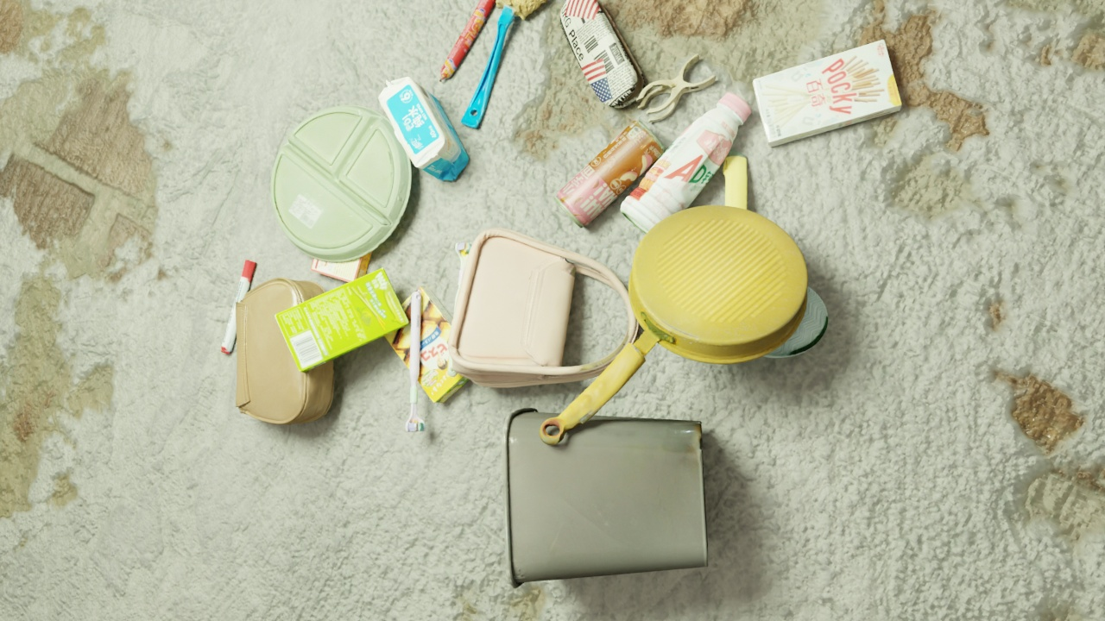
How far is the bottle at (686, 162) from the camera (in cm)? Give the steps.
Endpoints: (745, 101), (635, 226)
Actual size ≈ 20.6 cm
Size in pixels = sqrt((745 - 635)^2 + (226 - 101)^2) = 167 px
Focal length ≈ 790 px
Depth = focal length * actual size / size in pixels = 790 * 20.6 / 167 = 97.4 cm
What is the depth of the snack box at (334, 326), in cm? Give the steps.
Endpoints: (286, 344), (396, 295)
Actual size ≈ 16.1 cm
Size in pixels = sqrt((396 - 286)^2 + (344 - 295)^2) = 120 px
Depth = focal length * actual size / size in pixels = 790 * 16.1 / 120 = 106.0 cm
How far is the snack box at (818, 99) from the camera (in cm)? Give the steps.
Endpoints: (759, 113), (894, 75)
Actual size ≈ 17.0 cm
Size in pixels = sqrt((894 - 759)^2 + (113 - 75)^2) = 140 px
Depth = focal length * actual size / size in pixels = 790 * 17.0 / 140 = 95.9 cm
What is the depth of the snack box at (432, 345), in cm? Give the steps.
Endpoints: (420, 287), (440, 402)
Actual size ≈ 16.0 cm
Size in pixels = sqrt((440 - 420)^2 + (402 - 287)^2) = 117 px
Depth = focal length * actual size / size in pixels = 790 * 16.0 / 117 = 108.0 cm
